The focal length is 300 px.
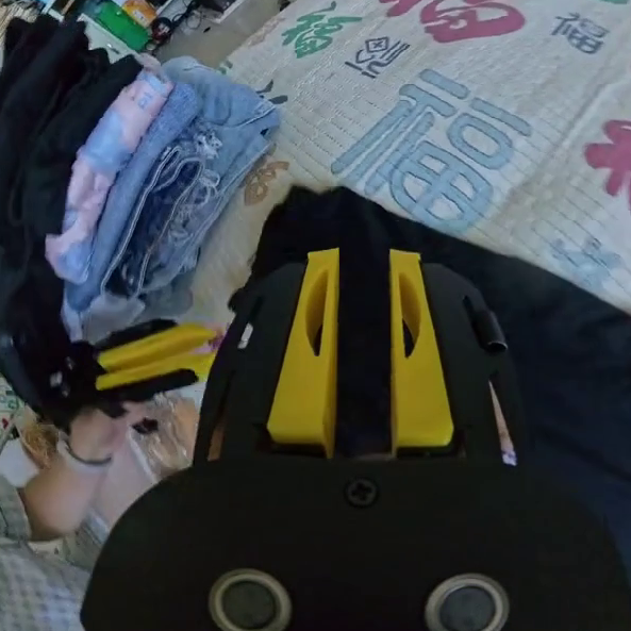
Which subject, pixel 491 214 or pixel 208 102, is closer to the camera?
pixel 491 214

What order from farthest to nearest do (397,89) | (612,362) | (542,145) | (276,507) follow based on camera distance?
(397,89)
(542,145)
(612,362)
(276,507)

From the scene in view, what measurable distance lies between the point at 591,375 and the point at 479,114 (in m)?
0.211

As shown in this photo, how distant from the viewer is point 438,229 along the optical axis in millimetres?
194

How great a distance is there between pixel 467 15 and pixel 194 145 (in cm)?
31.0

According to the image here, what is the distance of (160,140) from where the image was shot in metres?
0.225

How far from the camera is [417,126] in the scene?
0.658ft

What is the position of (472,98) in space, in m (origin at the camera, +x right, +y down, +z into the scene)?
(0.125, -0.175, 0.177)

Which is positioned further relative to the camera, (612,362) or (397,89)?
(397,89)

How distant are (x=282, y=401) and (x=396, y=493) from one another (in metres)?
0.034

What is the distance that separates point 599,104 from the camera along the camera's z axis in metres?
0.124

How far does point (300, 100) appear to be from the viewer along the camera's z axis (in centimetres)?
25.8

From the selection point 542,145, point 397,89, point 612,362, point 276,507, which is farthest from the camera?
point 397,89

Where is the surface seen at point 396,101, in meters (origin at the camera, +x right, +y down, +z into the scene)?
(0.066, -0.185, 0.209)

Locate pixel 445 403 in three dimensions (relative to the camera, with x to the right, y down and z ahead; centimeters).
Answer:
(3.0, 2.2, 6.5)

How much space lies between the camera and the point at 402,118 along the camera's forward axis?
0.677 ft

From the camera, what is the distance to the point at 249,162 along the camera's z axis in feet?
0.922

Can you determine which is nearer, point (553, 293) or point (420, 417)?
point (420, 417)

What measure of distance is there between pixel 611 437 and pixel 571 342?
75 millimetres

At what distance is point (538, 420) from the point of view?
15.3 centimetres

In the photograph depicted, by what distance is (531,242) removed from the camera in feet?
0.533

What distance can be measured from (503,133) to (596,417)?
216mm

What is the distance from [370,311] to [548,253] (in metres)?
0.133
